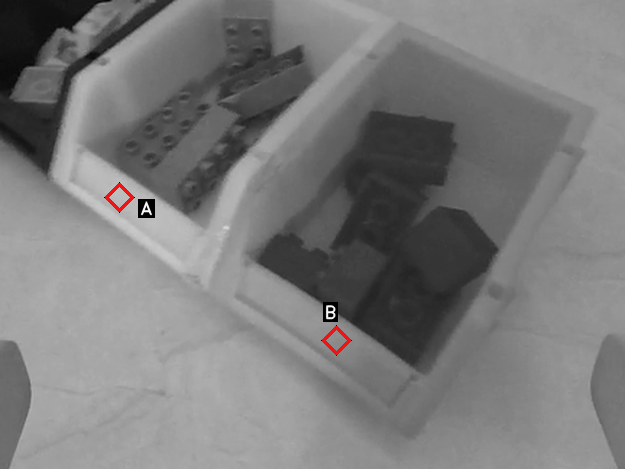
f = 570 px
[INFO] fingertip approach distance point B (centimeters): 12.4
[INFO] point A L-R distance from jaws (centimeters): left by 10.0
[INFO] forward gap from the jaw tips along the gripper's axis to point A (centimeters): 19.7
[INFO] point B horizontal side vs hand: right
